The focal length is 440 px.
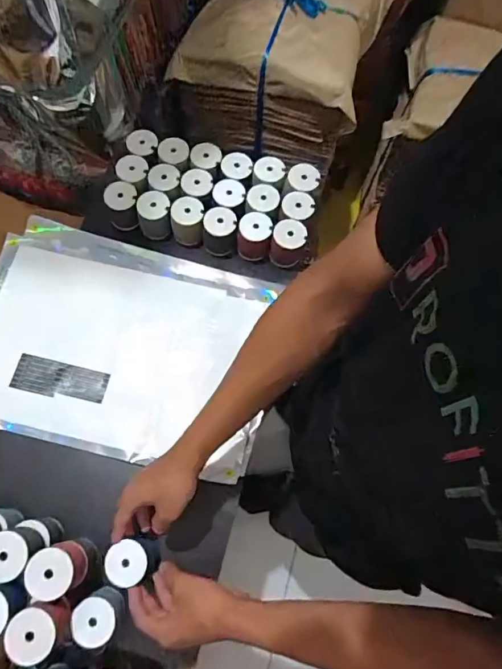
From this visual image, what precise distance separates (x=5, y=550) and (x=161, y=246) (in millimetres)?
516

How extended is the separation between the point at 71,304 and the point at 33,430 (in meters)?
0.213

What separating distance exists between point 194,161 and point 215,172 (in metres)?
0.043

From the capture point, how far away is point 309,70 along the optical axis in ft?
2.980

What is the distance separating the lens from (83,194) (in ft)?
2.992

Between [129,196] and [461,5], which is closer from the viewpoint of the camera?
[129,196]

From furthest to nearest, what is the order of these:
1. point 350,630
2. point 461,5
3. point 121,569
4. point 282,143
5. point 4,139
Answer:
point 461,5, point 282,143, point 4,139, point 121,569, point 350,630

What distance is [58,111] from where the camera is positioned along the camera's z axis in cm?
72.9

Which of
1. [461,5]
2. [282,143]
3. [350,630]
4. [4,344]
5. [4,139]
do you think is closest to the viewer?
[350,630]

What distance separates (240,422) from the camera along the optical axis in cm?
48.1

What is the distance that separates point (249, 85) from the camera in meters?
0.953

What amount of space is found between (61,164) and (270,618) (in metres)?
0.854

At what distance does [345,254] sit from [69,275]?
51.4 centimetres

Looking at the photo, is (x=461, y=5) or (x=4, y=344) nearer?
(x=4, y=344)

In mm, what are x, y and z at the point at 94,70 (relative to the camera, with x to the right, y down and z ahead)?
(-265, -442, 730)

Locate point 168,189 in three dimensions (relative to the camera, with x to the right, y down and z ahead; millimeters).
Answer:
(-143, -246, 745)

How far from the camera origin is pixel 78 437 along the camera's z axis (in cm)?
64.5

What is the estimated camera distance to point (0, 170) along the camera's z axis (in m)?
0.914

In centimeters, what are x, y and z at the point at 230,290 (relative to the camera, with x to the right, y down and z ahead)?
(-3.9, -7.5, 75.9)

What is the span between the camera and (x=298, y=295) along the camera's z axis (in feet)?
1.396

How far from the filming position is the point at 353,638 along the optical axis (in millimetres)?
403

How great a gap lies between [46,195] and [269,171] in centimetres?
50.4
